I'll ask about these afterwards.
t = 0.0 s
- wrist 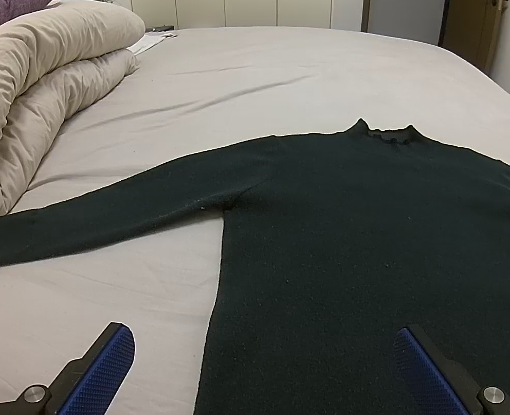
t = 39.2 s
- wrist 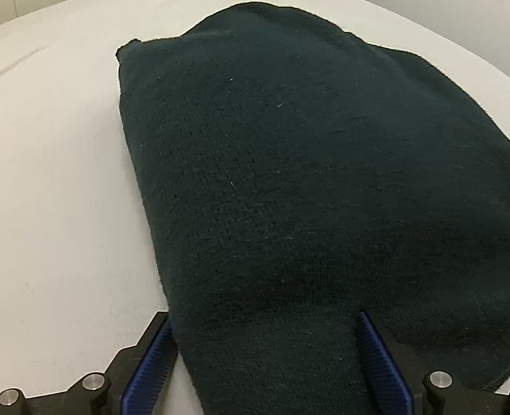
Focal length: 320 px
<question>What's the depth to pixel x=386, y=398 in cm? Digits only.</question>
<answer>7.0</answer>
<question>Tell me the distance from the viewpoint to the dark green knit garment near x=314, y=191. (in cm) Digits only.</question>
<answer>11.3</answer>
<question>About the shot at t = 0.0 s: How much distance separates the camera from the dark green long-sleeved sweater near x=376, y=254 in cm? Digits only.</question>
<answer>29.5</answer>
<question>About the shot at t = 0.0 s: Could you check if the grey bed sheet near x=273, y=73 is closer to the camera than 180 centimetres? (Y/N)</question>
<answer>Y</answer>
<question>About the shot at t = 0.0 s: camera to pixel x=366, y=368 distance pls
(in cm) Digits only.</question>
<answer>20.8</answer>
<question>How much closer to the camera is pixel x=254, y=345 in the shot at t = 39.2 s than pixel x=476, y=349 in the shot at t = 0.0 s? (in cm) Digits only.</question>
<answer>11.2</answer>
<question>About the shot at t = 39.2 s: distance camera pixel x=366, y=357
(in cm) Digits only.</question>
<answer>8.6</answer>
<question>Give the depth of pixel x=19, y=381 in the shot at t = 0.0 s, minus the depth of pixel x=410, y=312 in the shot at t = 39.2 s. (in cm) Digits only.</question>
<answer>10.0</answer>
